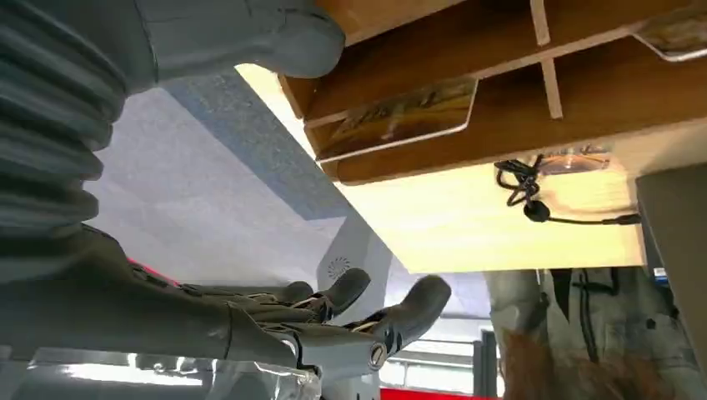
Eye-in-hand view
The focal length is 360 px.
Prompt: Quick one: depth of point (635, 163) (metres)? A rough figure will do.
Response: approximately 0.29 m

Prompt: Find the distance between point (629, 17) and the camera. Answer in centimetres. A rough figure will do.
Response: approximately 10 cm

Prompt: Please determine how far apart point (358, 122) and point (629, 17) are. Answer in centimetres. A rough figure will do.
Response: approximately 9 cm

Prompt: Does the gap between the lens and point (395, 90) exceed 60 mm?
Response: yes

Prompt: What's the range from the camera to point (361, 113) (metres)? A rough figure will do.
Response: approximately 0.15 m

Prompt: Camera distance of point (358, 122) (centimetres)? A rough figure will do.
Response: approximately 14 cm

